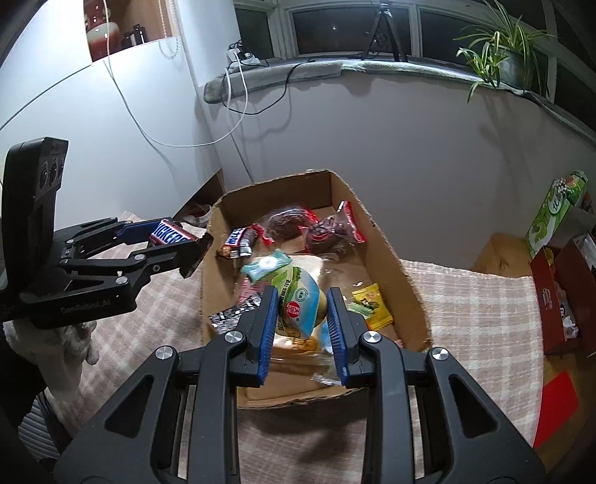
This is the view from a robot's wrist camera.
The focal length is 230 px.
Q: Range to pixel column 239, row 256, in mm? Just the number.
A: 237
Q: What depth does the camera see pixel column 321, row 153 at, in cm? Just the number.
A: 59.4
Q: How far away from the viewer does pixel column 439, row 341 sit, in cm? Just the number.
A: 17.5
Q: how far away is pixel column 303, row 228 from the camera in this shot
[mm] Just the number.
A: 275
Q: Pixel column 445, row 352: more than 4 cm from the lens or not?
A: Yes.
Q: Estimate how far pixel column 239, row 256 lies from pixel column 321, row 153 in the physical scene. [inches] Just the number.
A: 17.7
